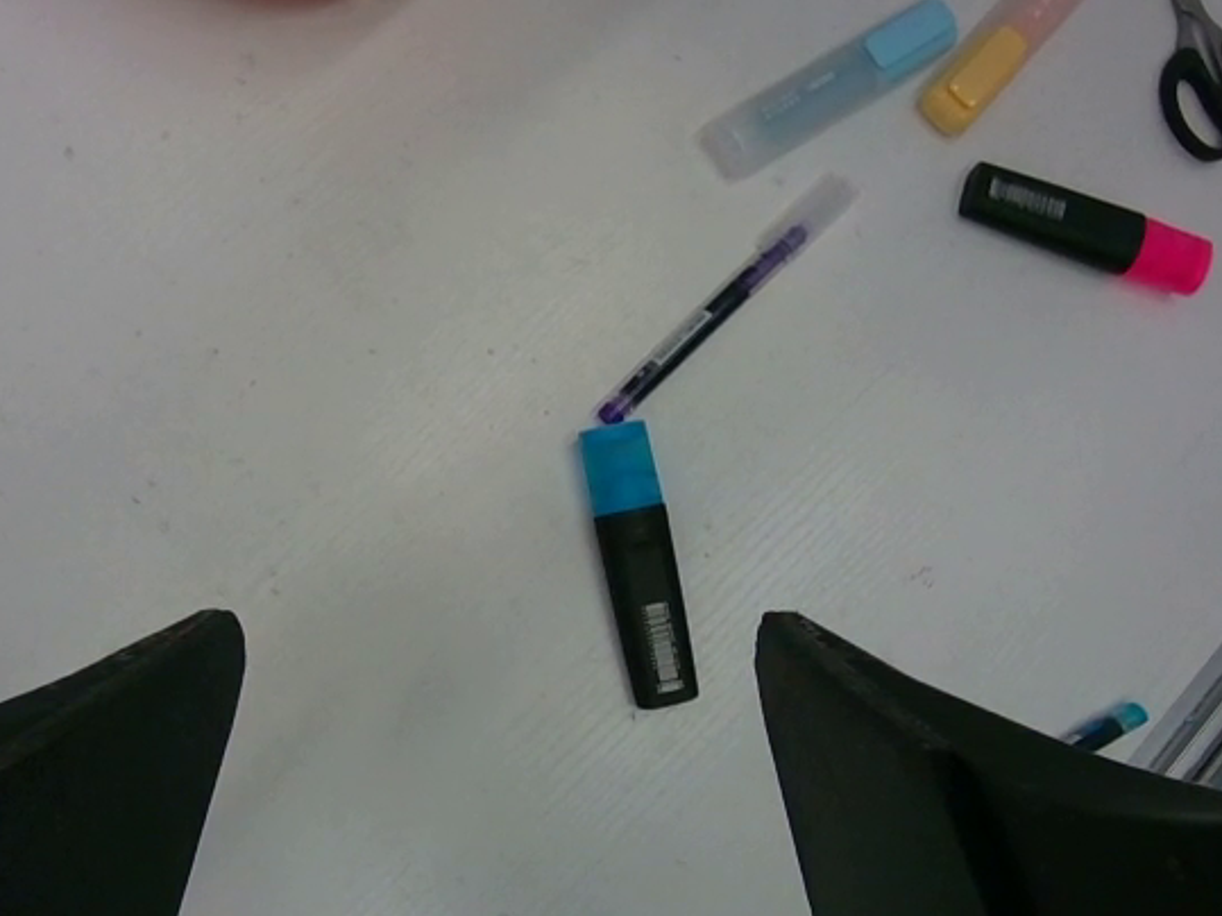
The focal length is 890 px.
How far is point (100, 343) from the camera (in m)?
0.316
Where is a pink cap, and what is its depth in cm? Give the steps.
Location: (1175, 259)
Edge pixels: (1162, 289), (1183, 231)
Size in the image = sqrt((1183 - 1162)^2 + (289 - 231)^2) = 62 px
Real size: about 2.4 cm
Distance = focal length * real size / size in the image = 890 * 2.4 / 62 = 34.5 cm
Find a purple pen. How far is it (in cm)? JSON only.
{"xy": [824, 205], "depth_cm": 35.7}
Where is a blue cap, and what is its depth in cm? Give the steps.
Location: (617, 454)
Edge pixels: (611, 427), (629, 511)
Size in the image = sqrt((629 - 611)^2 + (511 - 427)^2) = 86 px
Real size: about 3.2 cm
Distance = focal length * real size / size in the image = 890 * 3.2 / 86 = 33.1 cm
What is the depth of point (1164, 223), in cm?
37.8
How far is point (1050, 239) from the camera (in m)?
0.358
